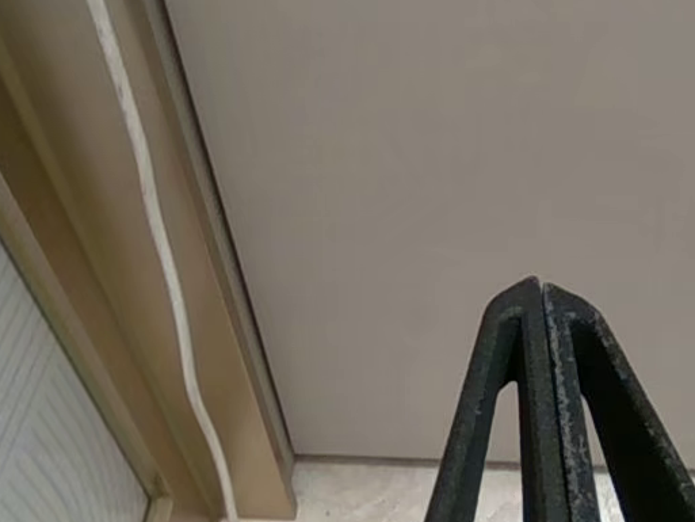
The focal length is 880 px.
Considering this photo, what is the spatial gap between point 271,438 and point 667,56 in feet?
1.531

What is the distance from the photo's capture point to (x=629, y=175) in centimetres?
55.0

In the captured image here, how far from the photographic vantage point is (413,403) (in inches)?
31.14

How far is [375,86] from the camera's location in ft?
1.750

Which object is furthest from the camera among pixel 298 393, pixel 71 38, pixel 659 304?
pixel 298 393

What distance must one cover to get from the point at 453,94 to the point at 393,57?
0.136 ft

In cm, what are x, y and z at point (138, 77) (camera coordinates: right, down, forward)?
(-11.0, -9.7, 50.2)

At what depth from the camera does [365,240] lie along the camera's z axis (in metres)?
0.637

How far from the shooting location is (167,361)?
0.680m

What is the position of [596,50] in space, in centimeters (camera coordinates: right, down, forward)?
(13.8, -11.7, 48.9)

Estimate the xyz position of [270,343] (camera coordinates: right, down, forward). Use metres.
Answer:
(-0.064, 0.071, 0.751)

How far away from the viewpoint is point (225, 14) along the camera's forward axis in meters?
0.513

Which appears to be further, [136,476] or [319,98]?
[136,476]

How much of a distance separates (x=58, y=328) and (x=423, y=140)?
267 millimetres

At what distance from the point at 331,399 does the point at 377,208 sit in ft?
0.836

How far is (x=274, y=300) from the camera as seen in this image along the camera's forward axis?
705 mm

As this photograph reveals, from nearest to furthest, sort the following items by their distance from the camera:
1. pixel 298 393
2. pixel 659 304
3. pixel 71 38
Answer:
pixel 71 38 < pixel 659 304 < pixel 298 393

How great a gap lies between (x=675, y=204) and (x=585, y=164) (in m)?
0.069

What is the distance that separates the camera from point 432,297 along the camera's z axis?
0.672 m

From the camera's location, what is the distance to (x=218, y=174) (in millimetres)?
609

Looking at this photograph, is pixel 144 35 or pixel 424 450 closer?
pixel 144 35

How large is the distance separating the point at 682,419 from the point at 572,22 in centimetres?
41.8

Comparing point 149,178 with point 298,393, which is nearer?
point 149,178
